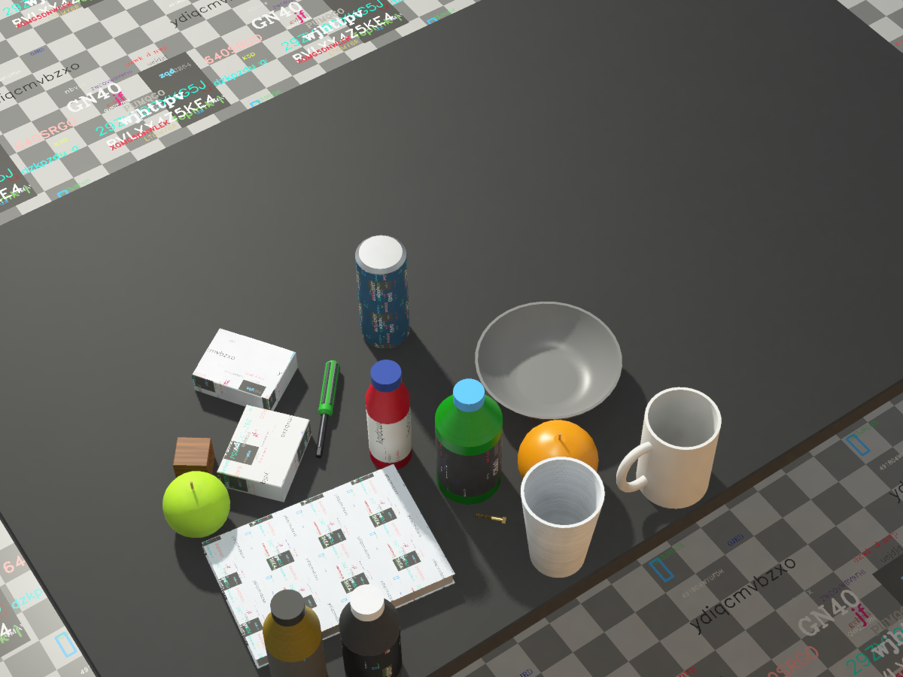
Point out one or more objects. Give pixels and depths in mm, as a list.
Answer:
- cup (560,503): 1661 mm
- bottle (388,417): 1665 mm

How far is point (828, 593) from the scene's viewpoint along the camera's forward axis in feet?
7.754

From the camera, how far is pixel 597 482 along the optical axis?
1.600m

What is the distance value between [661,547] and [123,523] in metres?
0.951

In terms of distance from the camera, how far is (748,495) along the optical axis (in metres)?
2.462

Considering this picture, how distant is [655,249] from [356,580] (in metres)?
0.543

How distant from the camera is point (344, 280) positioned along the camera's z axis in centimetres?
189.6

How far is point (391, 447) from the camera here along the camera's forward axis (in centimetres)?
170.7

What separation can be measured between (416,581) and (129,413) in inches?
14.68

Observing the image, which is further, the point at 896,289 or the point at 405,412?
the point at 896,289

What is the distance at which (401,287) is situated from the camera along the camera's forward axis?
1.765 meters

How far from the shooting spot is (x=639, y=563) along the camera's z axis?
7.854ft

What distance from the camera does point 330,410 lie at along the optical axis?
1.772m

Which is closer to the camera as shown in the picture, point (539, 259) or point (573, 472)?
point (573, 472)

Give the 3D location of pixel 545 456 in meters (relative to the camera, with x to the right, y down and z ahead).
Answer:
(0.093, 0.116, 1.667)

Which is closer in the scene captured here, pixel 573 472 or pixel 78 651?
pixel 573 472

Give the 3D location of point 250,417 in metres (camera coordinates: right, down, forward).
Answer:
(-0.207, 0.081, 1.749)

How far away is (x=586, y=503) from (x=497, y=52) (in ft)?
2.331
